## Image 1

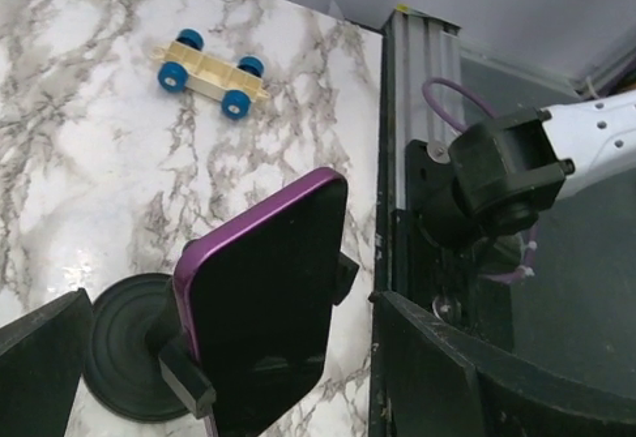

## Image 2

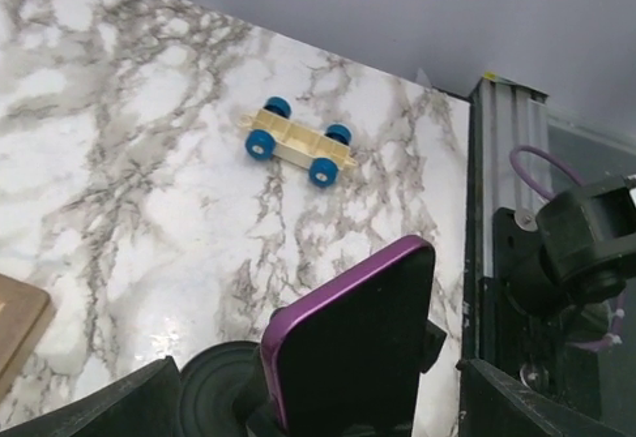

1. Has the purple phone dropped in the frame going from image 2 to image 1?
no
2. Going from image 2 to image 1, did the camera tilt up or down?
down
